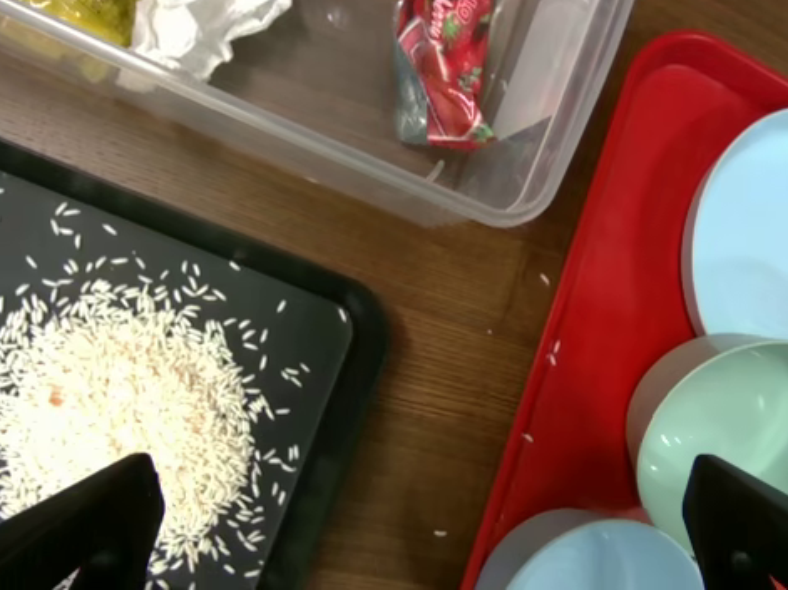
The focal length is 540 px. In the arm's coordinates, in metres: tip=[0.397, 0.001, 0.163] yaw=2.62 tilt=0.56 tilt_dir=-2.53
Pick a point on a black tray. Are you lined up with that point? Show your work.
Black tray: at (342, 338)
Spot straight below the gripper: (333, 375)
Gap right in the image ≈ 0.004 m
Gap up in the image ≈ 0.017 m
Image right, in the arm's axes = (cos(yaw), sin(yaw)) = (cos(2.62), sin(2.62)) = (-0.867, 0.498)
Image up, in the arm's axes = (-sin(yaw), cos(yaw)) = (-0.498, -0.867)
Move = gap right * image right + gap up * image up = 0.004 * (-0.867, 0.498) + 0.017 * (-0.498, -0.867) = (-0.012, -0.013) m
New position = tip + move = (0.397, 0.001) + (-0.012, -0.013) = (0.385, -0.012) m
Distance to move = sqrt((-0.012)^2 + (-0.013)^2) = 0.018 m
Lined up (within 0.02 m)? 0.018 < 0.02, so yes
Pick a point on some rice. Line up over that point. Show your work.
Rice: at (107, 390)
Spot straight below the gripper: (333, 375)
Gap right in the image ≈ -0.096 m
Gap up in the image ≈ -0.005 m
Image right, in the arm's axes = (cos(yaw), sin(yaw)) = (cos(2.62), sin(2.62)) = (-0.867, 0.498)
Image up, in the arm's axes = (-sin(yaw), cos(yaw)) = (-0.498, -0.867)
Move = gap right * image right + gap up * image up = -0.096 * (-0.867, 0.498) + (-0.005) * (-0.498, -0.867) = (0.086, -0.043) m
New position = tip + move = (0.397, 0.001) + (0.086, -0.043) = (0.483, -0.042) m
Distance to move = sqrt(0.086^2 + (-0.043)^2) = 0.096 m
Already lined up (within 0.02 m)? 0.096 >= 0.02, so no
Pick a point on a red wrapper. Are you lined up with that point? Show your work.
Red wrapper: at (444, 55)
Spot straight below the gripper: (333, 375)
Gap right in the image ≈ 0.044 m
Gap up in the image ≈ 0.146 m
Image right, in the arm's axes = (cos(yaw), sin(yaw)) = (cos(2.62), sin(2.62)) = (-0.867, 0.498)
Image up, in the arm's axes = (-sin(yaw), cos(yaw)) = (-0.498, -0.867)
Move = gap right * image right + gap up * image up = 0.044 * (-0.867, 0.498) + 0.146 * (-0.498, -0.867) = (-0.111, -0.105) m
New position = tip + move = (0.397, 0.001) + (-0.111, -0.105) = (0.286, -0.104) m
Distance to move = sqrt((-0.111)^2 + (-0.105)^2) = 0.153 m
Lined up (within 0.02 m)? 0.153 >= 0.02, so no
